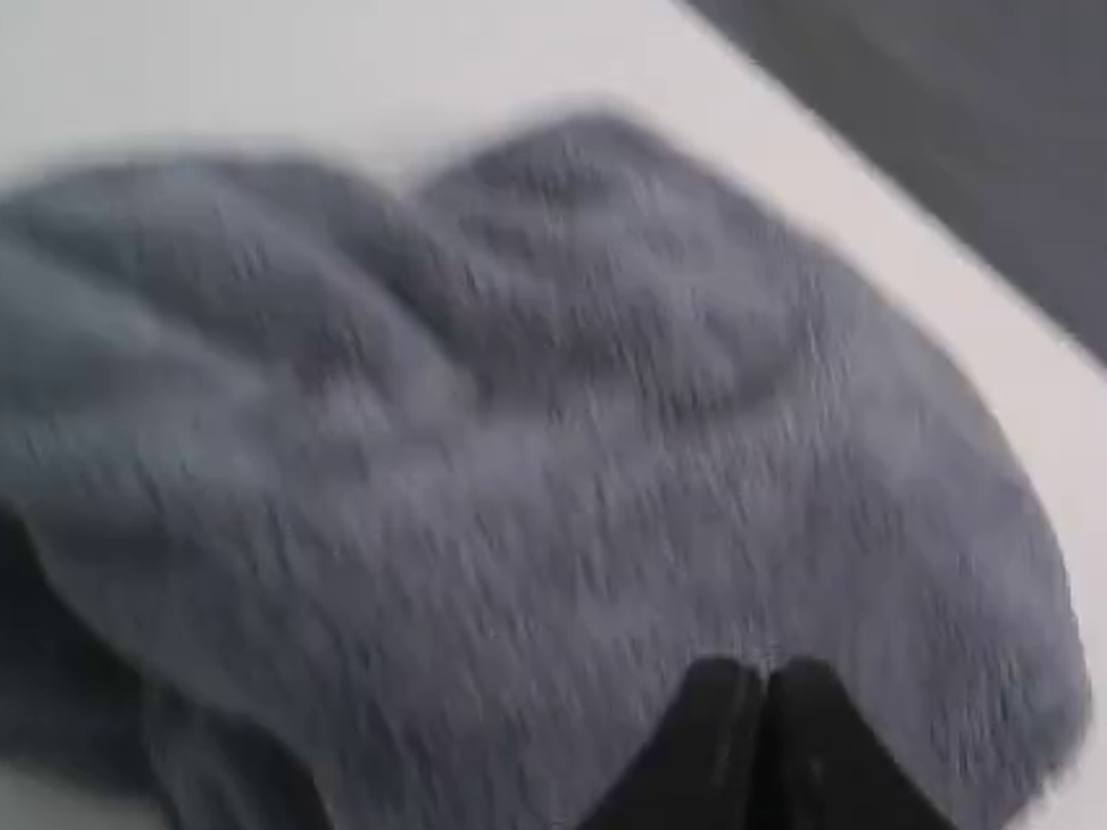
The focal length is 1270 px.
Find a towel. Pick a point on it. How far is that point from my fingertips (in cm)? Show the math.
Where the fingertips would meet: pixel (762, 818), depth ≈ 12.0 cm
Towel: pixel (405, 481), depth ≈ 19.3 cm
Forward = object depth − fingertip depth = 19.3 − 12.0 = 7.3 cm
Right of the fingertips ≈ -5.3 cm
Down from the fingertips ≈ -3.0 cm
Total distance = √(forward² + right² + down²) = √(7.3² + (-5.3)² + (-3.0)²) = 9.5 cm
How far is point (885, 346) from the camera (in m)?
0.25
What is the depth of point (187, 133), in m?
0.35
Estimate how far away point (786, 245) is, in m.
0.29
